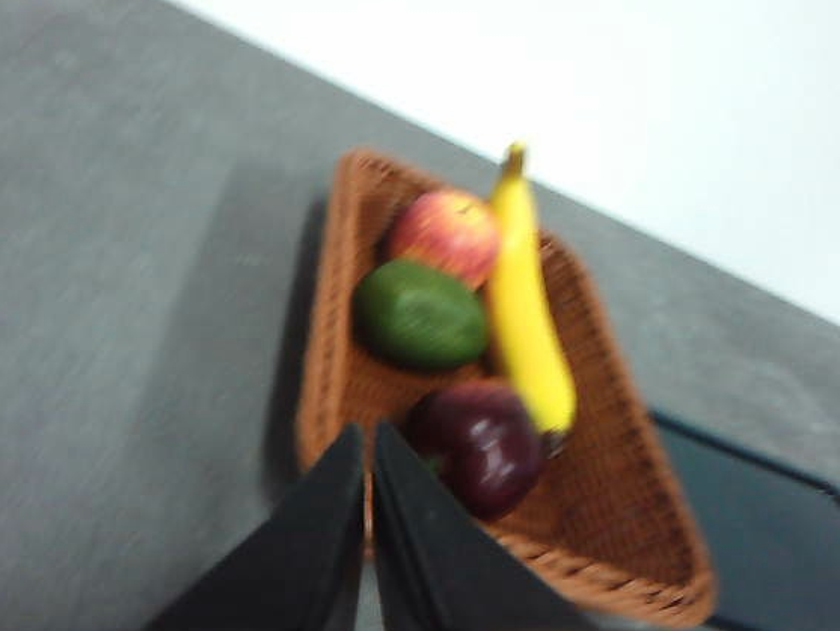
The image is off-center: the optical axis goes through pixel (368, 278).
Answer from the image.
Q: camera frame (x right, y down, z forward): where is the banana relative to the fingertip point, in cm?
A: (9.8, -1.6, 30.6)
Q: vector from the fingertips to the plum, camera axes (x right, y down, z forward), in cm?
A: (4.8, 4.2, 17.2)
